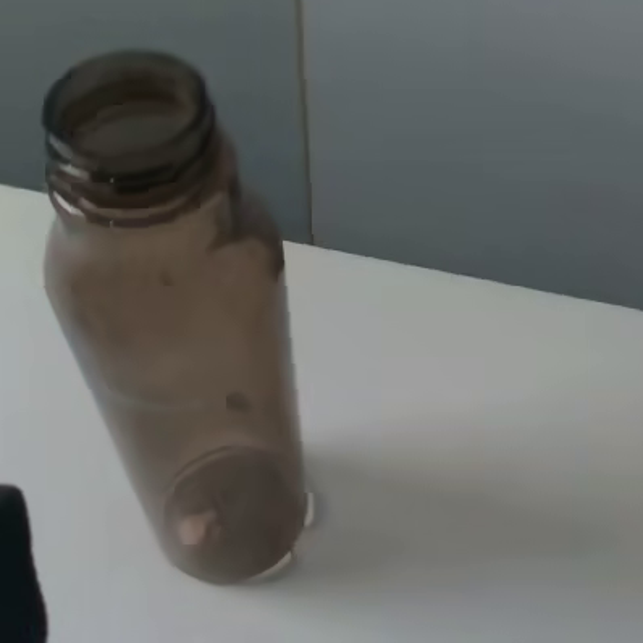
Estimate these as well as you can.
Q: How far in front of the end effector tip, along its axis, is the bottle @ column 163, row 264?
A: 5.6 inches
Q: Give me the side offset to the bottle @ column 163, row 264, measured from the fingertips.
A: left: 2.2 inches
